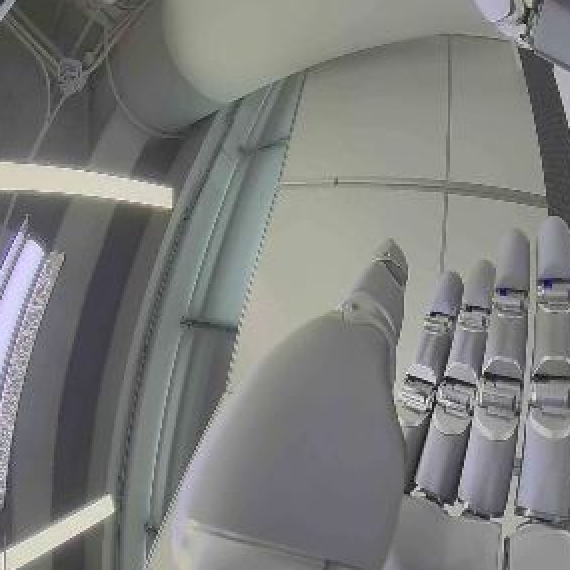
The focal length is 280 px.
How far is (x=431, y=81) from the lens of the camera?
1.09m

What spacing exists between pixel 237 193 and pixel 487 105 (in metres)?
1.58

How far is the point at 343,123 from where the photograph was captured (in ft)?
4.21

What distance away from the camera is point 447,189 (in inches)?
36.24

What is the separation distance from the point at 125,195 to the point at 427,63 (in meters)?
1.63

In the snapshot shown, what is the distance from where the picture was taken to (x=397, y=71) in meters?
1.22

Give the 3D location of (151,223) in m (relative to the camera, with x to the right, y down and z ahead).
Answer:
(-0.864, -0.329, 1.676)

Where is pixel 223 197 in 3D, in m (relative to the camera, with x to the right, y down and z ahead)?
(-0.452, -0.502, 1.933)

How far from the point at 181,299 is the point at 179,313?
71 millimetres

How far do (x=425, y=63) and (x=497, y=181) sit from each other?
0.71 metres

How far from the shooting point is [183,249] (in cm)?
169.5

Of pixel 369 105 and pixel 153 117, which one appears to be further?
pixel 153 117

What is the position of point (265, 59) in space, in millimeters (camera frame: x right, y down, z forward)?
(-168, -1031, 1405)

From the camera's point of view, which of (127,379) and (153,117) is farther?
(153,117)

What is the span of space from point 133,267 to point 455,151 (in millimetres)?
1834

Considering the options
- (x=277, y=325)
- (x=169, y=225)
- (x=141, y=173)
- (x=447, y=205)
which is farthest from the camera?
(x=141, y=173)

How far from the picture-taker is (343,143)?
4.079 feet

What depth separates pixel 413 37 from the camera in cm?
119.7

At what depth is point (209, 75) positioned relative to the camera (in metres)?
1.50

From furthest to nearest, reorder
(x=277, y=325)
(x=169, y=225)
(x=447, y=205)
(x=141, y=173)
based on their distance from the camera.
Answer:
(x=141, y=173) > (x=169, y=225) > (x=277, y=325) > (x=447, y=205)

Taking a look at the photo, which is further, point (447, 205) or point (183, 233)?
point (183, 233)

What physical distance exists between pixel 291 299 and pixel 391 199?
53.2 centimetres

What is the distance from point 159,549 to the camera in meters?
0.72
